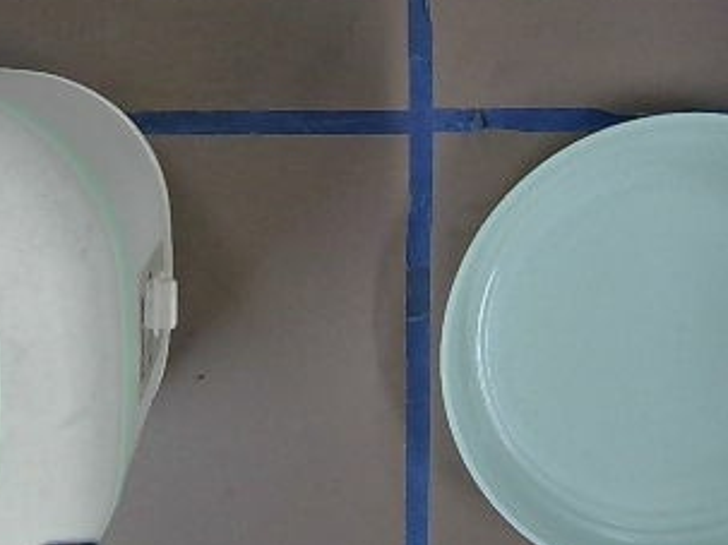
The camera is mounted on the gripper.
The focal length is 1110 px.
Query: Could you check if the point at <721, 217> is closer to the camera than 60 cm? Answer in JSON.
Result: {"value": true}
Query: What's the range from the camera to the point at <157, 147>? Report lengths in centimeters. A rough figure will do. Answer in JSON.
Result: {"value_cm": 46}
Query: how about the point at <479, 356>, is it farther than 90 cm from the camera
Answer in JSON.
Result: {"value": false}
